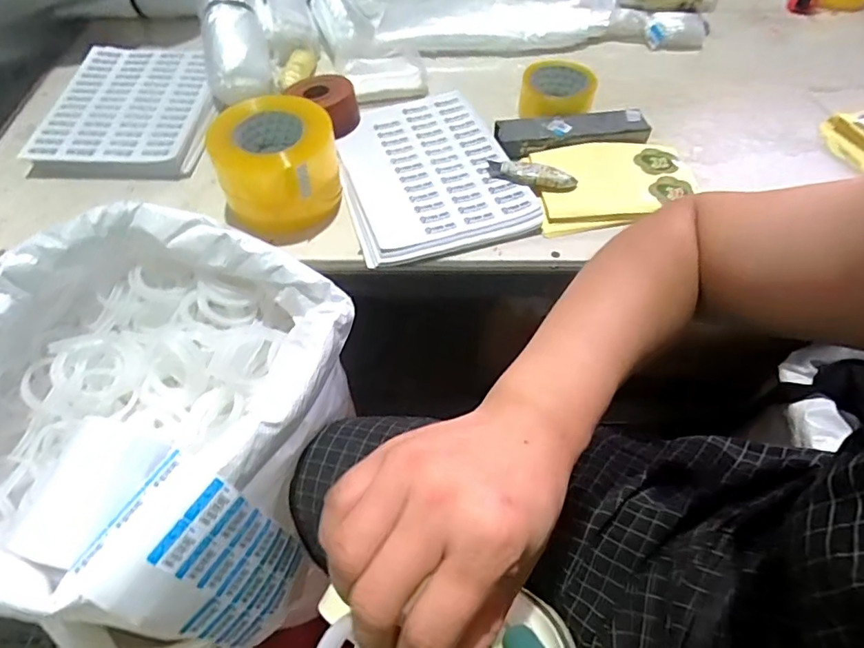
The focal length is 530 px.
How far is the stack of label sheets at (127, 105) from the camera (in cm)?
76.1
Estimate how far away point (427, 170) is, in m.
0.68
